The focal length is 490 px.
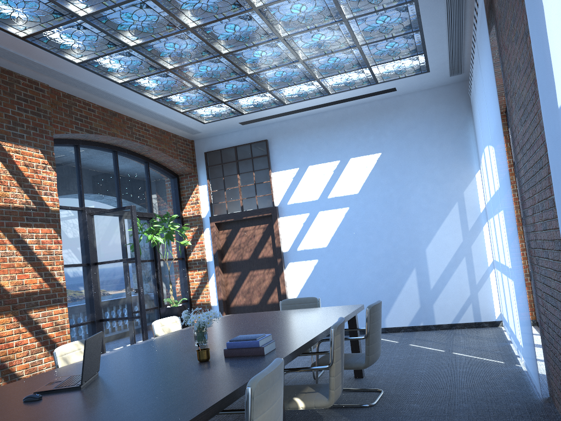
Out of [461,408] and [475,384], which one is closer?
[461,408]

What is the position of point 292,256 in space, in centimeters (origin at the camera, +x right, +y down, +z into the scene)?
(23, 48, 890)

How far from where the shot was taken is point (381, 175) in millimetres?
8380

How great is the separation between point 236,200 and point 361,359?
5224mm

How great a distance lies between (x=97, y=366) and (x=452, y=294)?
6.24 metres

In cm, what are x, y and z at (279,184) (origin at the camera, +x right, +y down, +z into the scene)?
(-2, -84, 902)

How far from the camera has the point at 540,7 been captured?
2.19 metres

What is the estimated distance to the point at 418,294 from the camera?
26.6 ft

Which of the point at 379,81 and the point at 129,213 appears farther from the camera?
the point at 379,81

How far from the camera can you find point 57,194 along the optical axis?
6.13m

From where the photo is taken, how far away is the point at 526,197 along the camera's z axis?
12.9 ft

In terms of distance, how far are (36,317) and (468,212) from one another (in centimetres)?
642

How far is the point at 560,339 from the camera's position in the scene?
3266mm

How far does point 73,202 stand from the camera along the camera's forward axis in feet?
23.0

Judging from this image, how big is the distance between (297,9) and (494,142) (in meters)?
2.46

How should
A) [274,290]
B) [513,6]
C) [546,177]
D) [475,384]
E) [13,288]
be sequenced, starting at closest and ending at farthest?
[546,177]
[513,6]
[475,384]
[13,288]
[274,290]

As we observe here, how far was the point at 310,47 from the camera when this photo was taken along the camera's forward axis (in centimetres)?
606

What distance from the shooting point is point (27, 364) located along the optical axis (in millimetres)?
5394

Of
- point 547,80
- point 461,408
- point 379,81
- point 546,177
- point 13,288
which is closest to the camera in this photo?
point 547,80

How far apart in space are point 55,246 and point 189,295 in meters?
3.80

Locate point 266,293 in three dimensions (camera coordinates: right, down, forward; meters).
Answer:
(-0.26, 1.20, 9.12)

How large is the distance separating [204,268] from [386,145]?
13.5 feet

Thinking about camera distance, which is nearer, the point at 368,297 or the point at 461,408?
the point at 461,408
